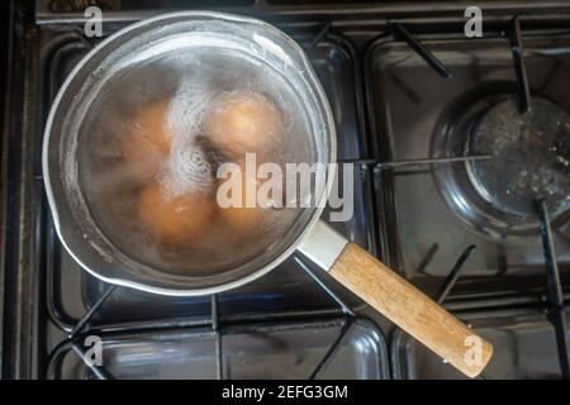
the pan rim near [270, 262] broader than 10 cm Yep.
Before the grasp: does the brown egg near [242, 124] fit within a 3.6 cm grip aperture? Nope.
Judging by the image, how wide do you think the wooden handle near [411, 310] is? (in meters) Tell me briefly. The real-world width of the wooden handle near [411, 310] is close to 0.024 m.
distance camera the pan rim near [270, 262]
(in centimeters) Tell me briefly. The estimated depth of the pan rim near [270, 262] from the camera is 55.9 cm.
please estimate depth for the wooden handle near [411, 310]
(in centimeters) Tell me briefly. From the lens, the wooden handle near [411, 310] is about 56.8 cm away.
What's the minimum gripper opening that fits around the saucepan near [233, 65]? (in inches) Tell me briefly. For the saucepan near [233, 65], the width is 7.3 in.
